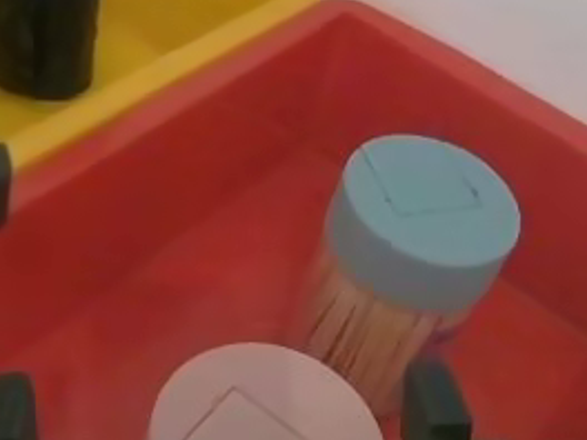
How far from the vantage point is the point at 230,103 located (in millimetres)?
282

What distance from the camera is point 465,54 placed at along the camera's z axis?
319 millimetres

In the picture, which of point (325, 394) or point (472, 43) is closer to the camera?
point (325, 394)

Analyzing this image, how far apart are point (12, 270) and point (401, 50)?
15.4 centimetres

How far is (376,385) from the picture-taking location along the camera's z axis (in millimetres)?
257

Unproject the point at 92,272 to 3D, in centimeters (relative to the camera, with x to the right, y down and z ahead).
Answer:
(-6.3, 1.6, 27.0)

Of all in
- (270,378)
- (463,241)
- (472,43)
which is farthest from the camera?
(472,43)

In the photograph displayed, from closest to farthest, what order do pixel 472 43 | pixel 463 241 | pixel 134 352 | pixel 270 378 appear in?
pixel 270 378 → pixel 463 241 → pixel 134 352 → pixel 472 43

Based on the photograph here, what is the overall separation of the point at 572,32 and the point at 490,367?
0.11 metres

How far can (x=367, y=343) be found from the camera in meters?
0.24

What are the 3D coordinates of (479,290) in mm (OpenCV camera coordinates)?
(48, 18, 237)

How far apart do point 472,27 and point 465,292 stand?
4.70 inches

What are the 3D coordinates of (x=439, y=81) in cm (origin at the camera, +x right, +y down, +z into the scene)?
(4.9, -4.8, 30.5)

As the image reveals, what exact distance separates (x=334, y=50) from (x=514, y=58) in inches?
2.44

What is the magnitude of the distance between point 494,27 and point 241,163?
9.9 centimetres

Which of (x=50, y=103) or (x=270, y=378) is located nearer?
(x=270, y=378)

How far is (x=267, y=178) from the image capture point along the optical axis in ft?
1.08

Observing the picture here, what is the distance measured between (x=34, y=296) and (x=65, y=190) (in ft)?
0.12

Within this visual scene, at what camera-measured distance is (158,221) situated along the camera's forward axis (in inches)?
11.30

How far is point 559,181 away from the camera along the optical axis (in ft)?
0.97

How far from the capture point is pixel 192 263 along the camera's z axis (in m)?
0.30

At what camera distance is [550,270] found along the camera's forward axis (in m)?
0.31
